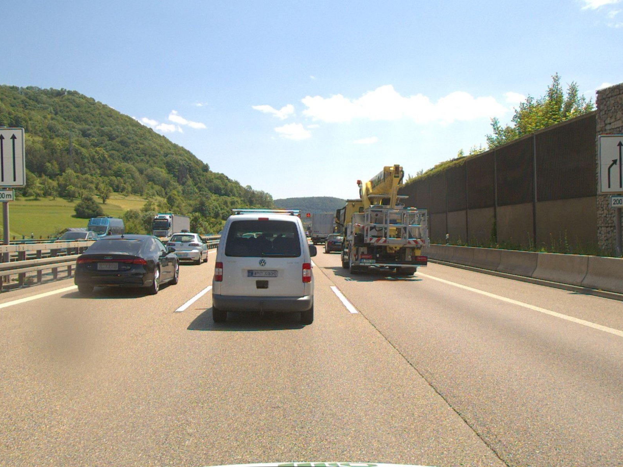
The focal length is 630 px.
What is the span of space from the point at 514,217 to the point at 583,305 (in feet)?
51.2

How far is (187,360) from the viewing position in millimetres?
7457

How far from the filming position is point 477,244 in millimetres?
33472

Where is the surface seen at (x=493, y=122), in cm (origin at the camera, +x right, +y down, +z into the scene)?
(1007, -583, 3499)

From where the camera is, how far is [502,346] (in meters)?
8.62

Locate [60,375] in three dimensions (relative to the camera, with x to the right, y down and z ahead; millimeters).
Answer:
(-2684, 1448, 6659)

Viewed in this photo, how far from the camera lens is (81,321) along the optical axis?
35.0ft

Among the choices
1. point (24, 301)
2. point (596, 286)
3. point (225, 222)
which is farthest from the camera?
point (596, 286)

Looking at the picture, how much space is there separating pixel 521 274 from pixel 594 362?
15.5 meters

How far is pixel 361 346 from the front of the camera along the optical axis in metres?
8.57

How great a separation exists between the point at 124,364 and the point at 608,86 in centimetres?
1898

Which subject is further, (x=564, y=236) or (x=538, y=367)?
(x=564, y=236)

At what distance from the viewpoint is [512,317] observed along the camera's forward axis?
11.6 meters

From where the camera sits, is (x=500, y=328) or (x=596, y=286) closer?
(x=500, y=328)

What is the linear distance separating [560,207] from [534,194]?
2466 mm

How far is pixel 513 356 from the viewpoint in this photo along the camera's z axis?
7945 mm

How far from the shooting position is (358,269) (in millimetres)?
23356

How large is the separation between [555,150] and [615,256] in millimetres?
8283

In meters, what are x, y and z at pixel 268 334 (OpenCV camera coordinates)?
(-0.65, 1.45, 9.45)

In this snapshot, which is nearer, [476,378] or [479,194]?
[476,378]

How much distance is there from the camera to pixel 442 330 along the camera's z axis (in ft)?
33.1

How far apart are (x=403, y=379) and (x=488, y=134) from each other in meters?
30.7

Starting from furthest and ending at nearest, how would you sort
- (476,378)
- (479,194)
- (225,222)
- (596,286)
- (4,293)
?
(479,194) → (596,286) → (4,293) → (225,222) → (476,378)
